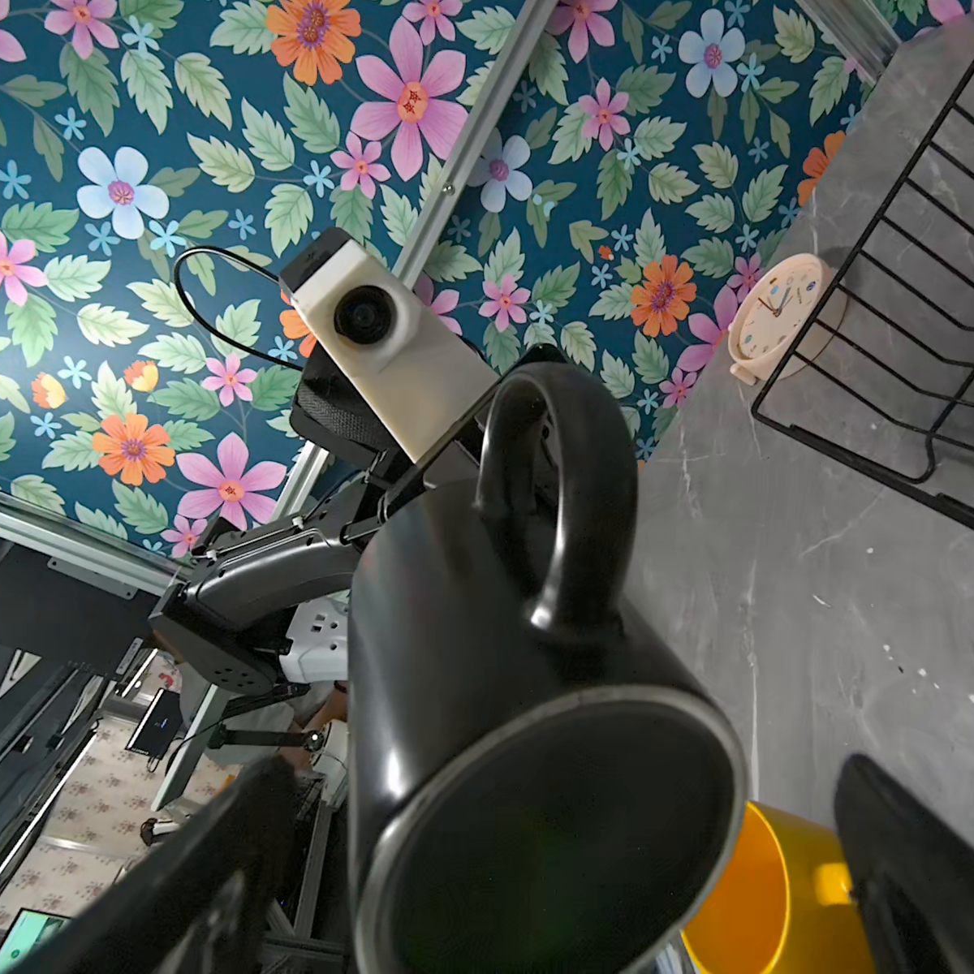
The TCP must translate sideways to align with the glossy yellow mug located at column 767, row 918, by 0.121 m right.
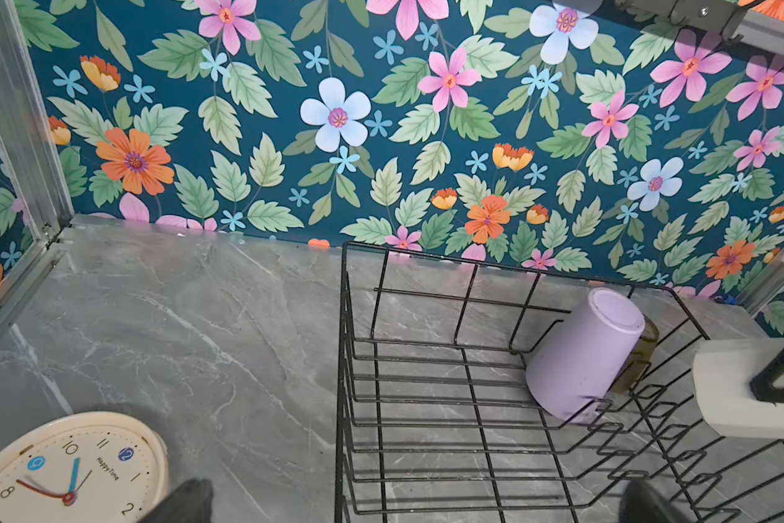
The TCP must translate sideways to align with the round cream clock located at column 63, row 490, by 0.258 m left.
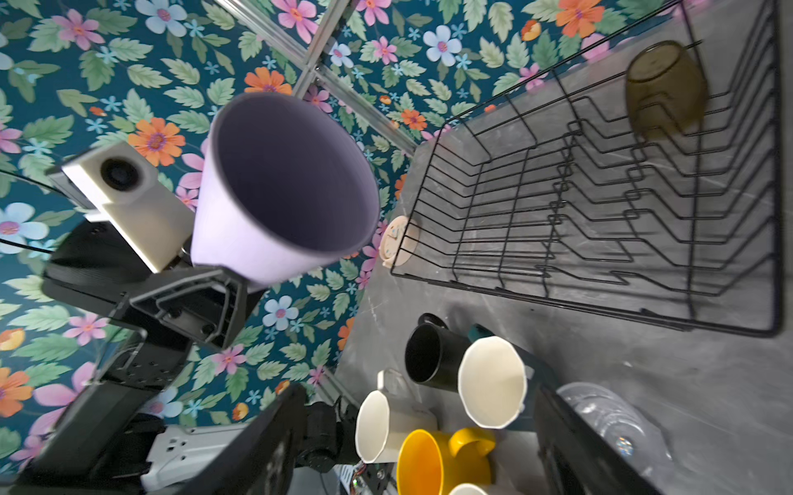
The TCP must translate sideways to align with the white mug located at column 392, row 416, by 0.028 m left.
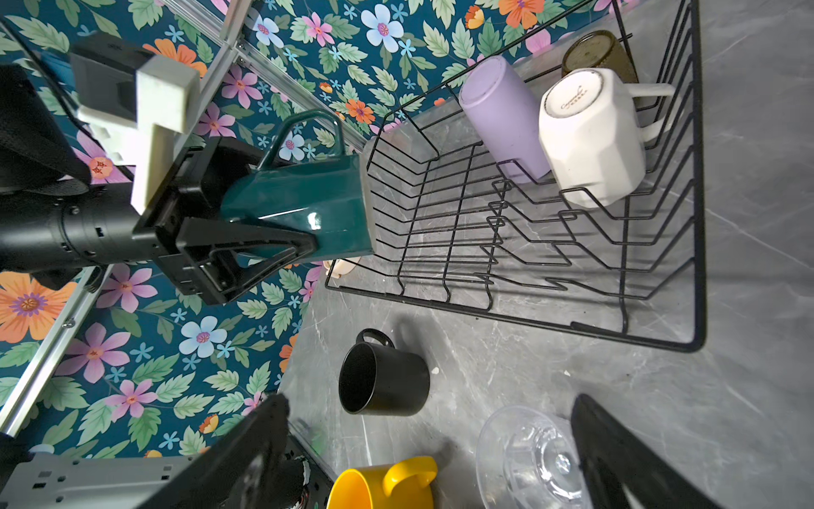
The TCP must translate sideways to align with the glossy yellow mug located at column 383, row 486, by 0.043 m left.
